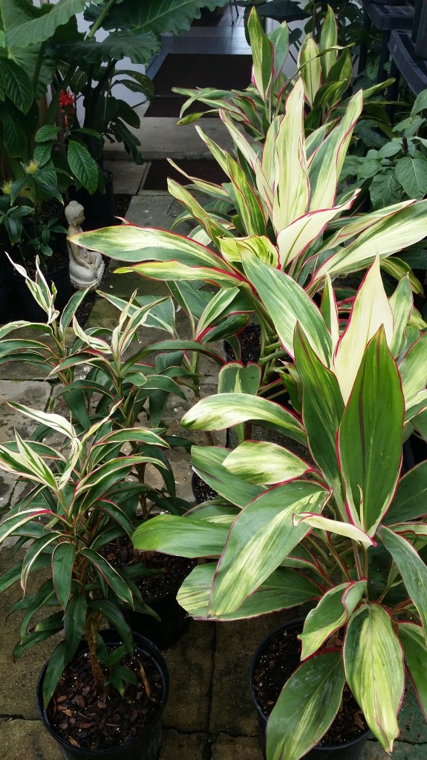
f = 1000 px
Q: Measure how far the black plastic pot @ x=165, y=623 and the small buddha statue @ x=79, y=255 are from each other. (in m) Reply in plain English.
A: In the real scene, the black plastic pot @ x=165, y=623 and the small buddha statue @ x=79, y=255 are separated by 1.38 metres, point to point.
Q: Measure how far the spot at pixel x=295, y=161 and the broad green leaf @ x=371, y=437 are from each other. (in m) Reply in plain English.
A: In the real scene, the spot at pixel x=295, y=161 and the broad green leaf @ x=371, y=437 are separated by 0.60 metres, point to point.
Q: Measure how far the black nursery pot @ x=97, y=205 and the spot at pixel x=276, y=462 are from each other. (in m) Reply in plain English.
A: In the real scene, the black nursery pot @ x=97, y=205 and the spot at pixel x=276, y=462 are separated by 1.97 metres, point to point.
